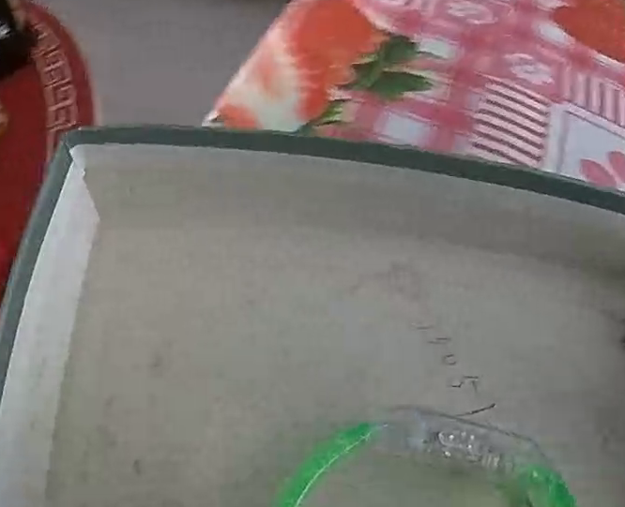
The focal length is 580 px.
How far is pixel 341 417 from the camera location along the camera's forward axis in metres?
0.131

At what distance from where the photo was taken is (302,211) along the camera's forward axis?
0.152m

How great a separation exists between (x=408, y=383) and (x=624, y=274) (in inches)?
3.14

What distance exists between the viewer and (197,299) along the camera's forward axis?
14.3 centimetres

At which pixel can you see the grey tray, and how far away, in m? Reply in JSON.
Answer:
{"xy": [232, 343], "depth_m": 0.138}

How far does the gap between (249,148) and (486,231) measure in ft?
0.218

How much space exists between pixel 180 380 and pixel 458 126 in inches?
5.06

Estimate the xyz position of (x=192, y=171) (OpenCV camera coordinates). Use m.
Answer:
(-0.029, -0.022, 0.143)

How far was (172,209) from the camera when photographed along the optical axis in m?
0.151

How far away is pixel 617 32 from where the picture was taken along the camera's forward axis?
247mm

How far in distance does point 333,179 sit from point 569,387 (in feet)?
0.269

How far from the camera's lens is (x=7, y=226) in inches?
15.43

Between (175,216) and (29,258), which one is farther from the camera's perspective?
(175,216)

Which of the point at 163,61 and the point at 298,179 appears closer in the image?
the point at 298,179

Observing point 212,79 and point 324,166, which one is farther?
point 212,79

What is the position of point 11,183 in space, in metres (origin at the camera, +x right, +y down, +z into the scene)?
(-0.232, -0.067, 0.413)

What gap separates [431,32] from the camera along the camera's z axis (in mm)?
225

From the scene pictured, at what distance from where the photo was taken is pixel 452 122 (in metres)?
0.198
